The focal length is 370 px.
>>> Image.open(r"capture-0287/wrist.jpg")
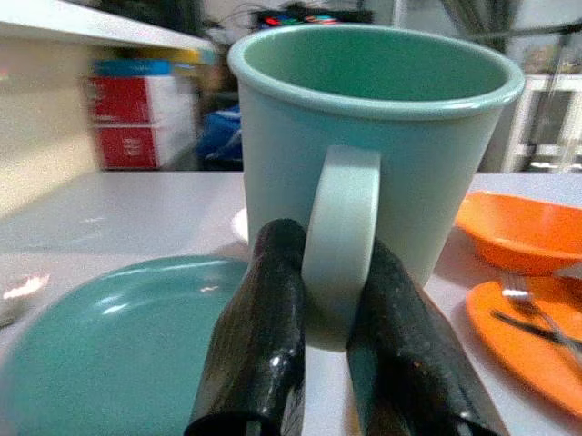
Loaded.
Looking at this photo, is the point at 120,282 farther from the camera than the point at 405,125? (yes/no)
Yes
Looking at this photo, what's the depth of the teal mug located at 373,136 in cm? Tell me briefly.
It's 8.0cm away.
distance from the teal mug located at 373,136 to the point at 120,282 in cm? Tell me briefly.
Looks like 31.2cm.
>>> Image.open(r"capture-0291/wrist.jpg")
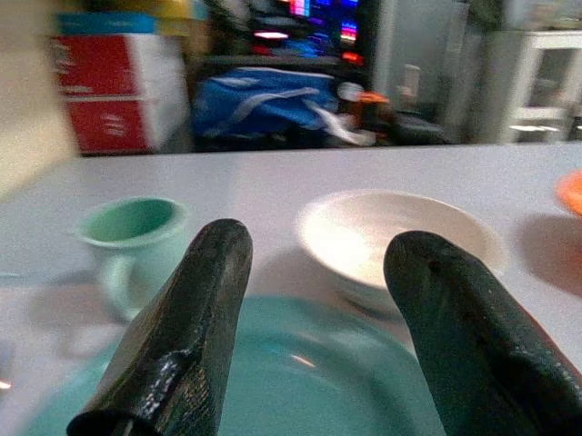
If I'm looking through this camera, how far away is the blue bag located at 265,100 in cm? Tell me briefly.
72.7cm or so.
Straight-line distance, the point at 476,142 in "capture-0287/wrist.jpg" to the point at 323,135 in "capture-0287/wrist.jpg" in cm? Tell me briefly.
It comes to 4.0cm.
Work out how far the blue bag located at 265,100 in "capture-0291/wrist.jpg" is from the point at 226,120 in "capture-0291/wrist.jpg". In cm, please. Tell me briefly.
Just about 9.6cm.
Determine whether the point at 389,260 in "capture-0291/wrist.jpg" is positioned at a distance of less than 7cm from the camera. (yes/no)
No
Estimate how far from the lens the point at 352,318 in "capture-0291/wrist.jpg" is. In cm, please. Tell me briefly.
Somewhere near 24.6cm.
